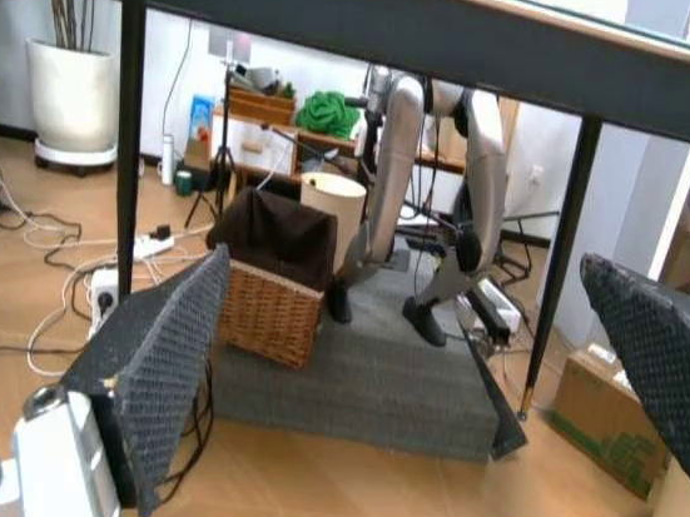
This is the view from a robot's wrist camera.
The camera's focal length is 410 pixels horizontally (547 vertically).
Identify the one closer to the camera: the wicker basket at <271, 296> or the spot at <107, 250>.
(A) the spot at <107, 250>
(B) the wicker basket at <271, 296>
(B)
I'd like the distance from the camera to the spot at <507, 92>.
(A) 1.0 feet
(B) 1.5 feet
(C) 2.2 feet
(A)
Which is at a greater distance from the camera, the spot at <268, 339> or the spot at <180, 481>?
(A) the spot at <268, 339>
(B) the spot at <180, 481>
(A)
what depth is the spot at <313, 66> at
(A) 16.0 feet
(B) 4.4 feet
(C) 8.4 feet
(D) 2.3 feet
(C)
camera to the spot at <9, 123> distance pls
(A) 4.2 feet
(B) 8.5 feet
(B)
